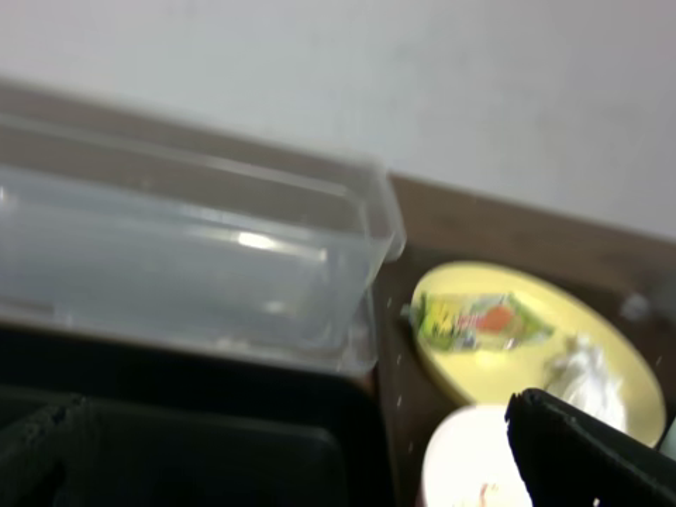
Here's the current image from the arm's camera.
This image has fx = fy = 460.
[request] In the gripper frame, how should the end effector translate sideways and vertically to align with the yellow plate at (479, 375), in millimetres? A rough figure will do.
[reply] right by 129 mm, down by 150 mm
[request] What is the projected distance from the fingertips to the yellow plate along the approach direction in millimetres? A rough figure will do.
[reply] approx. 185 mm
